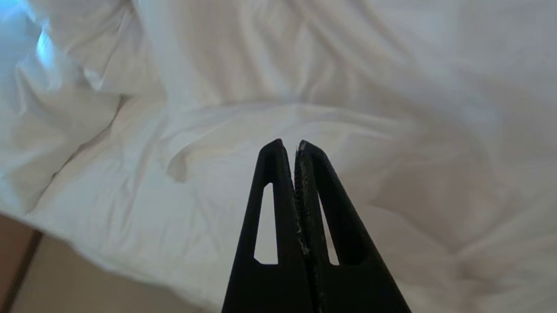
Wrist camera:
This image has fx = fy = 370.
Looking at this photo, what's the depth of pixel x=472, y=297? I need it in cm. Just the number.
31.3
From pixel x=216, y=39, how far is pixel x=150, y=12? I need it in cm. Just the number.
12.1
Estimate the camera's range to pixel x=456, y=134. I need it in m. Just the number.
0.327
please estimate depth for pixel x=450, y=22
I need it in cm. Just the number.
33.3
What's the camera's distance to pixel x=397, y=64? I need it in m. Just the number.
0.373
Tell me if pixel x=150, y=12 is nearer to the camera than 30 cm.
no
